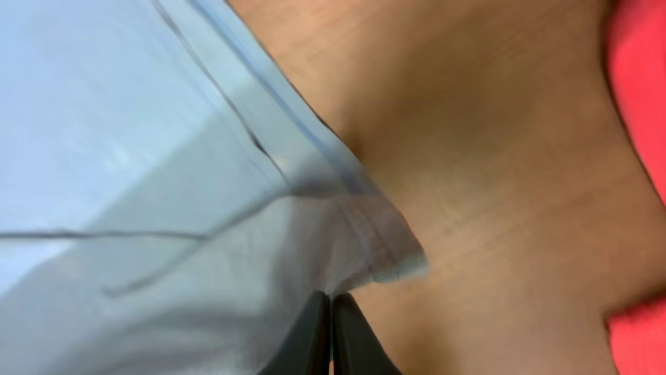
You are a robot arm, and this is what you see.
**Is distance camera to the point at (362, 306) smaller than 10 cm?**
No

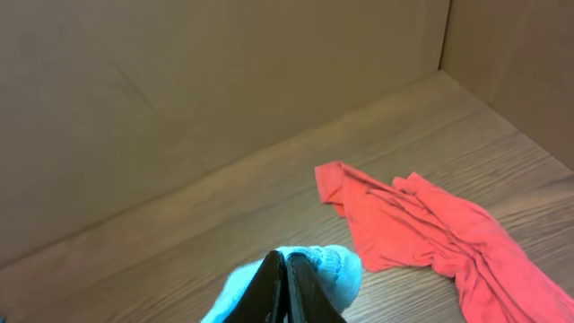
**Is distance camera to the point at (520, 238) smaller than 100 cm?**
Yes

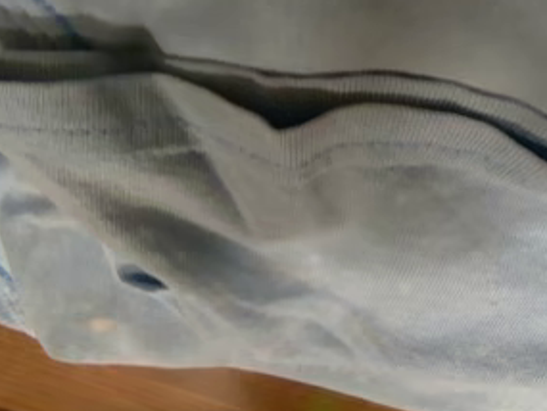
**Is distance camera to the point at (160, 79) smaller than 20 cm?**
Yes

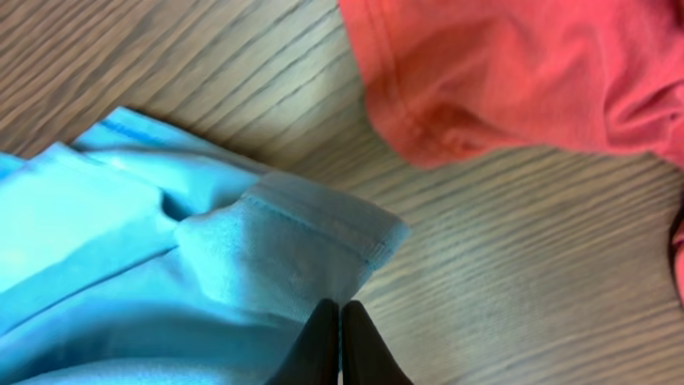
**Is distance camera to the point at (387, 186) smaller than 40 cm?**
Yes

